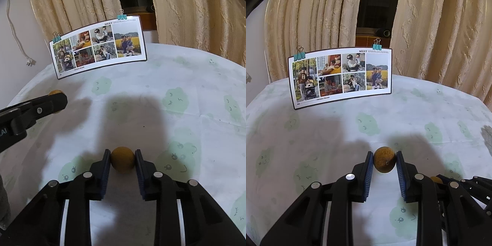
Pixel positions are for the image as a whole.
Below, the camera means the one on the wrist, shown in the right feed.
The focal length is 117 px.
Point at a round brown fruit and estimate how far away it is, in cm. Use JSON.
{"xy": [384, 166], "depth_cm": 11.1}
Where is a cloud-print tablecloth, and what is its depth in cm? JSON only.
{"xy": [329, 144], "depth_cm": 19.4}
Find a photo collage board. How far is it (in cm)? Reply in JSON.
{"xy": [340, 77], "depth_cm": 27.1}
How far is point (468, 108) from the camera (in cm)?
40.0
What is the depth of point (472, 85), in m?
0.683
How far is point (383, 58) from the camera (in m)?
0.297
